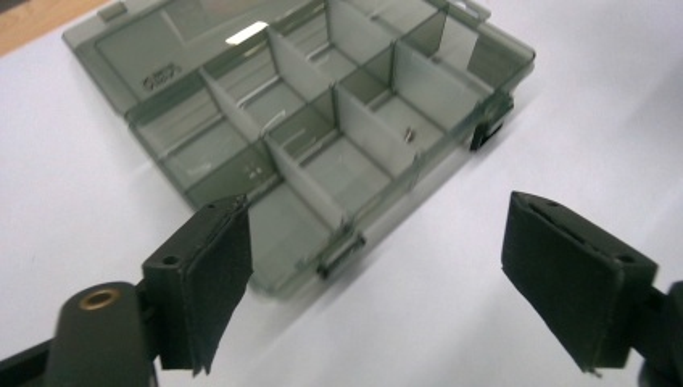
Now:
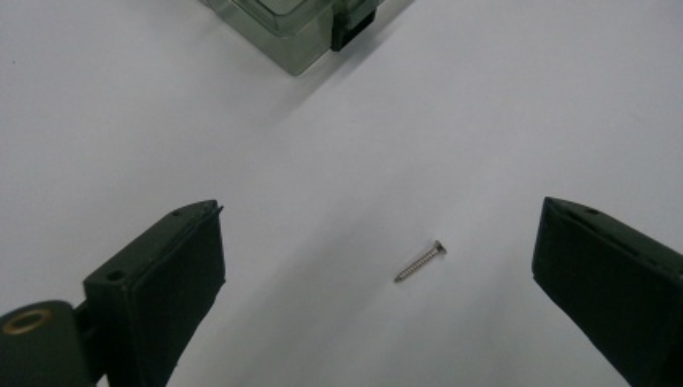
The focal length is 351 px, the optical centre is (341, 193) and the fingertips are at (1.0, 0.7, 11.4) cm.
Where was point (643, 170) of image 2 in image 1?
out of view
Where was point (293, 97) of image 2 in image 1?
[277, 324]
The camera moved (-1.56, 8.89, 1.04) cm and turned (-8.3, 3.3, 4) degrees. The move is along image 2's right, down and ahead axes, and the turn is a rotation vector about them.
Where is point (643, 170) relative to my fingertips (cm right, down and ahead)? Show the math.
Match in image 1: out of view, so can't triangulate
Depth ≈ 15.7 cm
Right of the camera ≈ 13.7 cm
Down from the camera ≈ -1.1 cm
From the fingertips = (right, down, depth) − fingertips = (13.7, -1.1, 15.7) − (1.0, 0.7, 11.4) = (12.7, -1.8, 4.3) cm
Between the fingers? no
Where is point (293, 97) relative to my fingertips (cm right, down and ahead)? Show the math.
Match in image 1: (277, 324)
Lens distortion: small
Corrected for the turn = (277, 324) rotated by (8.3, -3.3, -4) degrees = (266, 274)
Parallax in y = 274 − 97 = 177 px
Pixels from centre = 274 − 193 = 81 px
Depth = (focal length × move down − pixels from centre × move ahead) / parallax = (351 × 8.89 − 81 × 1.04) / 177 = (3120.39 − 84.24) / 177 = 3036.15 / 177 = 17.2 cm
Right of the camera = (x − centre x) × depth / focal length = (293 − 341) × 17.2 / 351 = -2.4 cm
Down from the camera = (y − centre y) × depth / focal length = (97 − 193) × 17.2 / 351 = -4.7 cm
From the fingertips = (right, down, depth) − fingertips = (-2.4, -4.7, 17.2) − (1.0, 0.7, 11.4) = (-3.4, -5.4, 5.8) cm
Between the fingers? no
